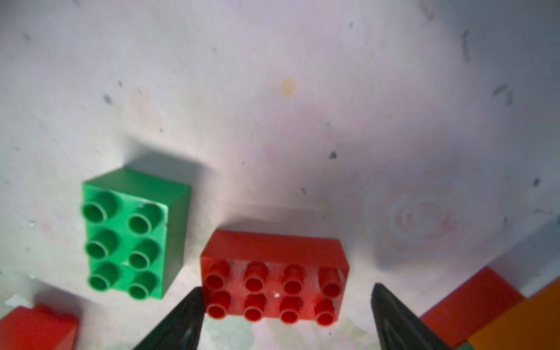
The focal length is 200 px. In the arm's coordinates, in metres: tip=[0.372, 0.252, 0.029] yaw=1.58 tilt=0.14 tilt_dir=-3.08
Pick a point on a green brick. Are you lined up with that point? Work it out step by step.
Green brick: pixel (133, 239)
Spot straight below the gripper: (284, 293)
Error right in the picture ≈ -0.064 m
Error up in the picture ≈ 0.031 m
Picture right, in the arm's axes = (cos(yaw), sin(yaw)) = (cos(1.58), sin(1.58)) = (-0.009, 1.000)
Picture up, in the arm's axes = (-sin(yaw), cos(yaw)) = (-1.000, -0.009)
Move = error right · picture right + error up · picture up = -0.064 · (-0.009, 1.000) + 0.031 · (-1.000, -0.009) = (-0.030, -0.064) m
Goal = tip + move = (0.372, 0.252) + (-0.030, -0.064) = (0.342, 0.188) m
Length of the move = √((-0.030)² + (-0.064)²) = 0.071 m
Lined up (within 0.02 m)? 0.071 ≥ 0.02, so no
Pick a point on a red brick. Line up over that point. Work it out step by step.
Red brick: pixel (274, 282)
Spot straight below the gripper: (284, 293)
Error right in the picture ≈ -0.005 m
Error up in the picture ≈ 0.010 m
Picture right, in the arm's axes = (cos(yaw), sin(yaw)) = (cos(1.58), sin(1.58)) = (-0.009, 1.000)
Picture up, in the arm's axes = (-sin(yaw), cos(yaw)) = (-1.000, -0.009)
Move = error right · picture right + error up · picture up = -0.005 · (-0.009, 1.000) + 0.010 · (-1.000, -0.009) = (-0.010, -0.005) m
Goal = tip + move = (0.372, 0.252) + (-0.010, -0.005) = (0.362, 0.247) m
Length of the move = √((-0.010)² + (-0.005)²) = 0.011 m
Lined up before the move (within 0.02 m)? 0.011 < 0.02, so yes
